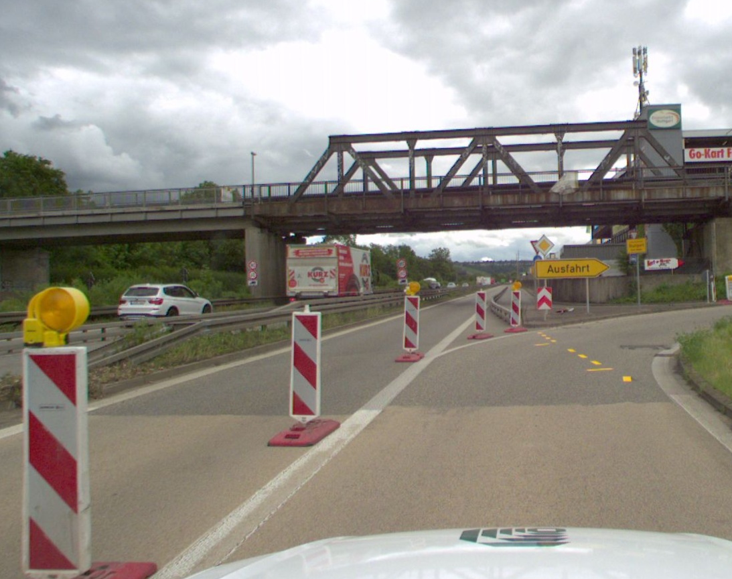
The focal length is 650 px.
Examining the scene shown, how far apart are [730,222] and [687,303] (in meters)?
12.0

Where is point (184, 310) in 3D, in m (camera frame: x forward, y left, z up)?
(28.32, 6.88, -0.81)

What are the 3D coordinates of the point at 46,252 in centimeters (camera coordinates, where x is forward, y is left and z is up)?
(6208, 2588, 309)

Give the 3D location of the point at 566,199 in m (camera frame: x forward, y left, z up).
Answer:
(38.39, -12.51, 5.51)

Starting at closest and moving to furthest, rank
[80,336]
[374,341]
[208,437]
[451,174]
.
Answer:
1. [208,437]
2. [374,341]
3. [80,336]
4. [451,174]

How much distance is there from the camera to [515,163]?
137ft

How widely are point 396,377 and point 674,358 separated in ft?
17.8

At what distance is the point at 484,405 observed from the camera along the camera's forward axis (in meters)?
8.04

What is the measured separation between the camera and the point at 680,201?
123ft

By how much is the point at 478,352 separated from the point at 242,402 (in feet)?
20.6

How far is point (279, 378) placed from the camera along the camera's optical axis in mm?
11224

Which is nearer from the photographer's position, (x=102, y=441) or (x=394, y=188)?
(x=102, y=441)

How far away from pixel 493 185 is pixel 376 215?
9995 mm

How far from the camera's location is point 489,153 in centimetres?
4775

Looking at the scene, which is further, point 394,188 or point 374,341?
point 394,188

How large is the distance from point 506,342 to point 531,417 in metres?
9.29

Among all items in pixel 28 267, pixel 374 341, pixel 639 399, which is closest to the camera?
pixel 639 399

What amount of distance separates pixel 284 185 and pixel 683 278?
27191mm

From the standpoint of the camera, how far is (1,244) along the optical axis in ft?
181

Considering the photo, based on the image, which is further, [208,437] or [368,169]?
[368,169]

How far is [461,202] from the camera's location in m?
40.5

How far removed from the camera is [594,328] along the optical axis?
63.4 feet

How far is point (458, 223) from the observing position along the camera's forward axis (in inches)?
1697
